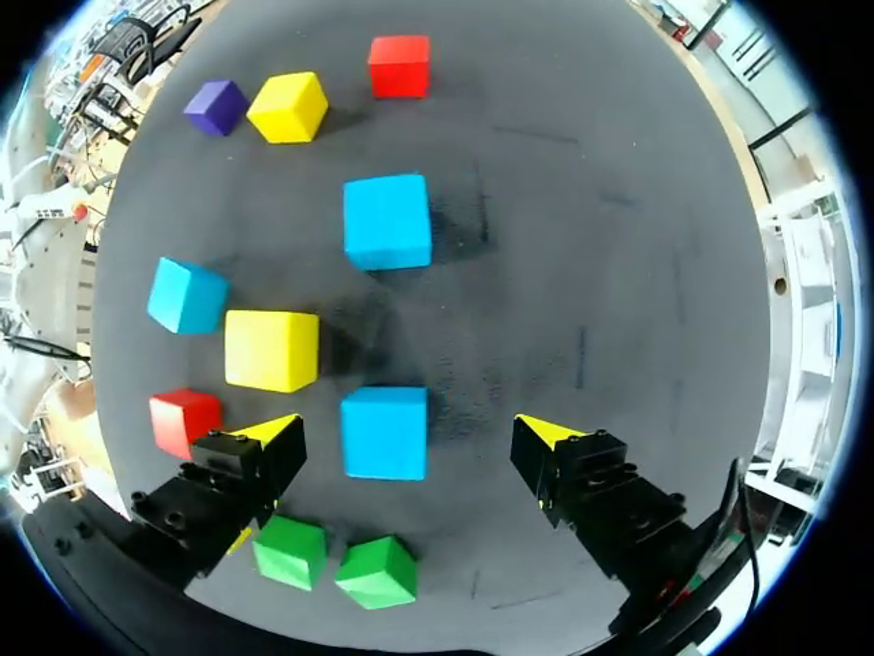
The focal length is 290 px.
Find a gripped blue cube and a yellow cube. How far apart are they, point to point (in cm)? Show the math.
Gripped blue cube: at (387, 219), depth ≈ 9.7 cm
Yellow cube: at (287, 112), depth ≈ 10.3 cm
Difference across the image ≈ 8.4 cm
Depth difference = 10.3 - 9.7 = 0.6 cm
Distance = √(difference across the image² + depth difference²) = √(8.4² + 0.6²) = 8.4 cm
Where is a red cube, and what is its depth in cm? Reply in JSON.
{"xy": [402, 82], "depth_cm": 11.7}
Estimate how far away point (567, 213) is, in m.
0.126
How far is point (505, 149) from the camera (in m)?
0.128
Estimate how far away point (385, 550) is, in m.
0.108
